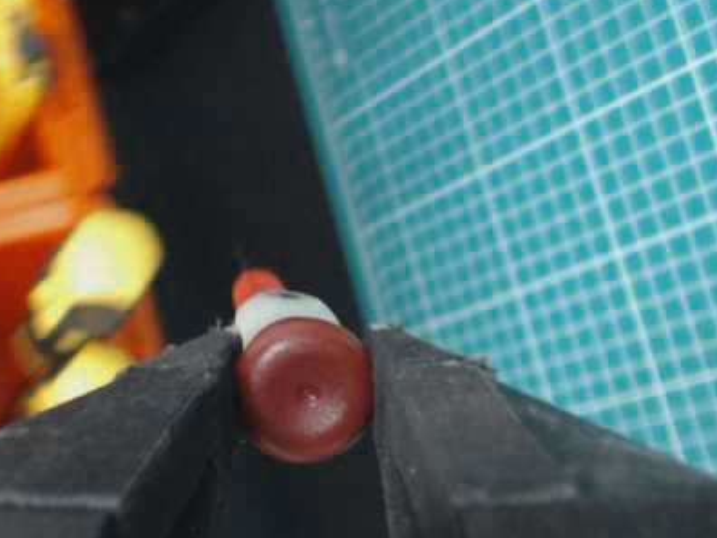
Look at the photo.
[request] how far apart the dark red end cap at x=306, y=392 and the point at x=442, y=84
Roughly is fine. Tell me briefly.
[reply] 345 millimetres
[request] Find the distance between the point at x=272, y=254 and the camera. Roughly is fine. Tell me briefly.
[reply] Roughly 572 millimetres.
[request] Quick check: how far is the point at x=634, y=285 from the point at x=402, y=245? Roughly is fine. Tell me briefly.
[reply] Straight line: 118 millimetres.
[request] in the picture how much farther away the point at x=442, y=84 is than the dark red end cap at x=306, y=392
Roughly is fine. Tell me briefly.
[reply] Estimated 330 millimetres.
